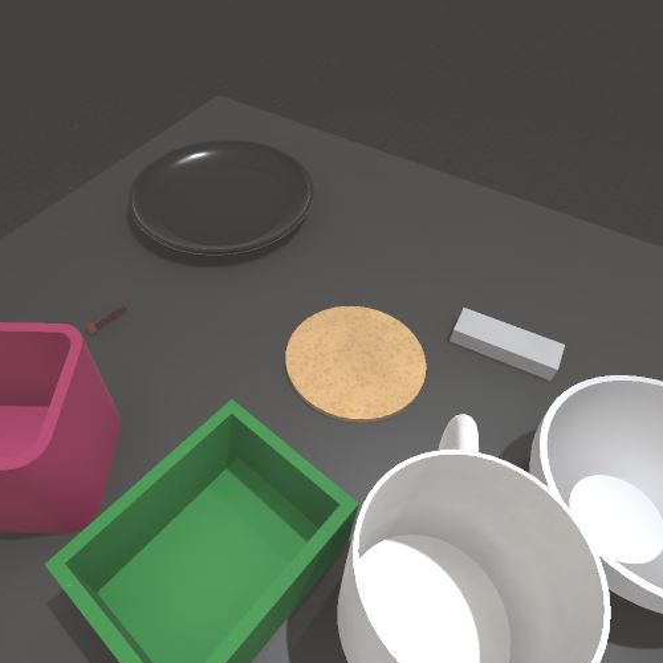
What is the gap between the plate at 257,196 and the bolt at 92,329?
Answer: 63 millimetres
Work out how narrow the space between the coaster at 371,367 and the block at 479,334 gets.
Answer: 24 millimetres
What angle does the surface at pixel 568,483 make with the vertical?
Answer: 57°
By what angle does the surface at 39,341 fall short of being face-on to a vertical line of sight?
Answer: 90°
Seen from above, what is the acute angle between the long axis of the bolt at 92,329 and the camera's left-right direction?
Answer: 49°
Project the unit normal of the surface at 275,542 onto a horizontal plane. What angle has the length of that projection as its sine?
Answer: 0°
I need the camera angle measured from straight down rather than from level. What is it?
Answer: 39°
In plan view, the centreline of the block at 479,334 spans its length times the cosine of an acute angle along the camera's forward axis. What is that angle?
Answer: 69°
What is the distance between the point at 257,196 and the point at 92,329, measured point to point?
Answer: 201 millimetres
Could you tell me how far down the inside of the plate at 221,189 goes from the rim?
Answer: 15 millimetres
